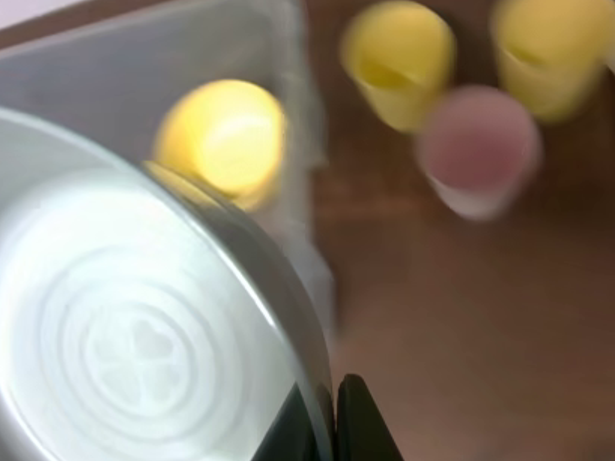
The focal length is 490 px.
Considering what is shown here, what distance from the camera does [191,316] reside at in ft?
0.390

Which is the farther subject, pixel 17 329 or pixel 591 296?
pixel 591 296

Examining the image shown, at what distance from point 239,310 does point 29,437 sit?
0.249ft

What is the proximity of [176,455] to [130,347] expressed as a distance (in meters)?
0.032

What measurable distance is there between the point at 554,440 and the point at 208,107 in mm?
370

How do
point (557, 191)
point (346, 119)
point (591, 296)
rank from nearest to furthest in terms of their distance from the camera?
1. point (591, 296)
2. point (557, 191)
3. point (346, 119)

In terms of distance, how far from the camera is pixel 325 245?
1.372ft

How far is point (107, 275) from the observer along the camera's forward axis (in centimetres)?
12.3

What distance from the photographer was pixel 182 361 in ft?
0.401

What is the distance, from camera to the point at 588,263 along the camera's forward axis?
34.7 centimetres

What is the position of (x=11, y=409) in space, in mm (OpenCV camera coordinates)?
(-82, 50, 136)

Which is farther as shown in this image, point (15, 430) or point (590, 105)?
point (590, 105)

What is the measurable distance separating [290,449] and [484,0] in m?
0.464

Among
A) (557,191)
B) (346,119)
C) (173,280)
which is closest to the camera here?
(173,280)

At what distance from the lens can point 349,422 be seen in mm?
73

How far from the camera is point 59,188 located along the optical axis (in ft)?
0.393

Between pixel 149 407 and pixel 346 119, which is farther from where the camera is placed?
pixel 346 119

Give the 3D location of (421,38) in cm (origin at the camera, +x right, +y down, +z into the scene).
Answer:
(8.6, -14.4, 36.3)

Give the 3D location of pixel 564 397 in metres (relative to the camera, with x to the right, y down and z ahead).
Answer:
(0.179, 0.116, 0.330)

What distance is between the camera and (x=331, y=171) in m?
0.436

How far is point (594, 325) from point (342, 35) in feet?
1.102

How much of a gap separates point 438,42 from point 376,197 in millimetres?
131

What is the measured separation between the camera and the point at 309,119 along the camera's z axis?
45.8 centimetres
